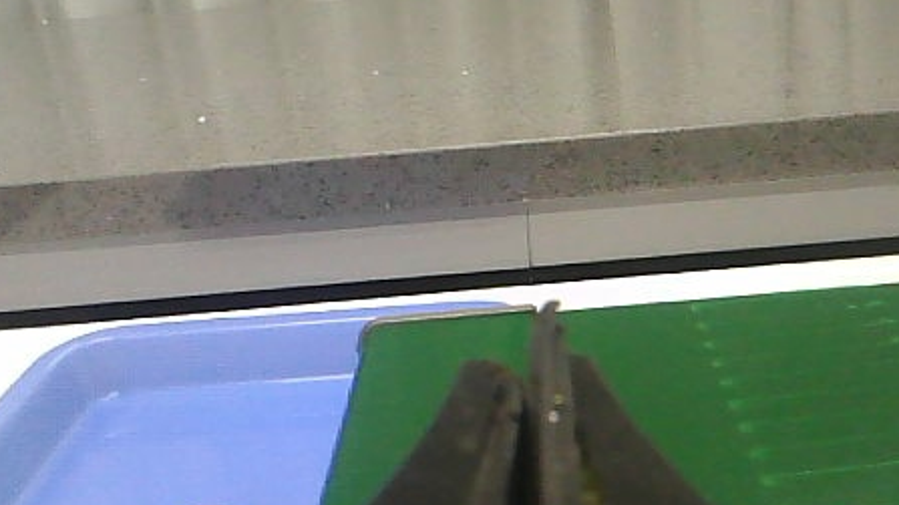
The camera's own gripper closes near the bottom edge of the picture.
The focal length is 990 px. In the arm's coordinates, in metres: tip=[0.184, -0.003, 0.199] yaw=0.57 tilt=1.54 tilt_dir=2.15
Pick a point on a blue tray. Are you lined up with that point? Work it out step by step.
Blue tray: at (21, 483)
Going straight down, the gripper lands: below the image
Offset right in the image: about -0.224 m
Offset up in the image: about 0.259 m
Image right, in the arm's axes = (cos(yaw), sin(yaw)) = (cos(0.57), sin(0.57)) = (0.842, 0.540)
Image up, in the arm's axes = (-sin(yaw), cos(yaw)) = (-0.540, 0.842)
Move = offset right * image right + offset up * image up = -0.224 * (0.842, 0.540) + 0.259 * (-0.540, 0.842) = (-0.328, 0.097) m
New position = tip + move = (0.184, -0.003) + (-0.328, 0.097) = (-0.144, 0.094) m
Distance to move = sqrt((-0.328)^2 + 0.097^2) = 0.342 m
Lined up (within 0.02 m)? 0.342 >= 0.02, so no
